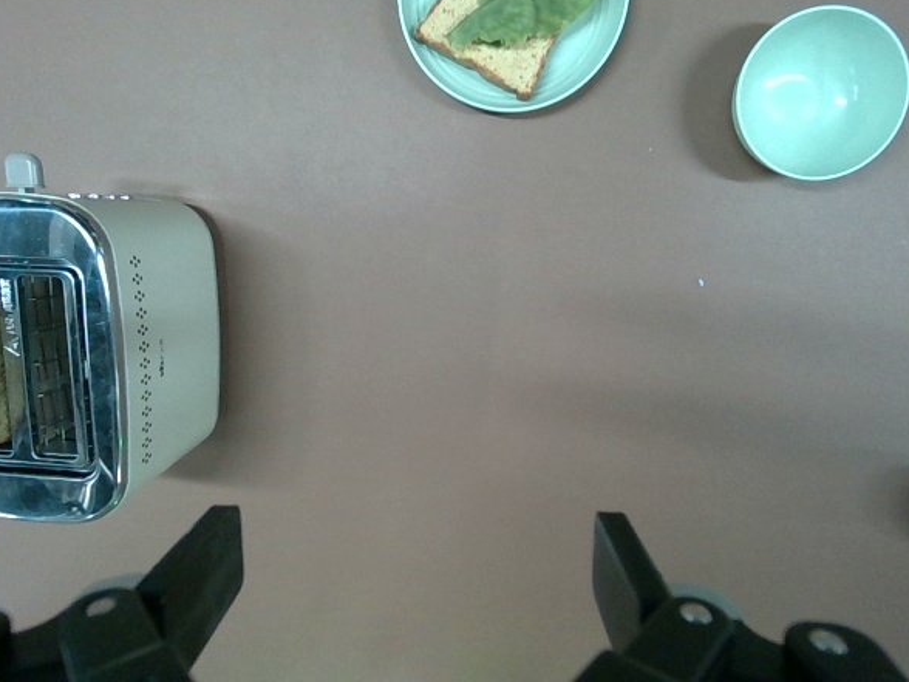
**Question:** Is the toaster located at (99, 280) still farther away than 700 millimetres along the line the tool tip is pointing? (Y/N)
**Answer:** N

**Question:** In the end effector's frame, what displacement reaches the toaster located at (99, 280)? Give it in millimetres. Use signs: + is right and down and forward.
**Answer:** [-245, -65, 267]

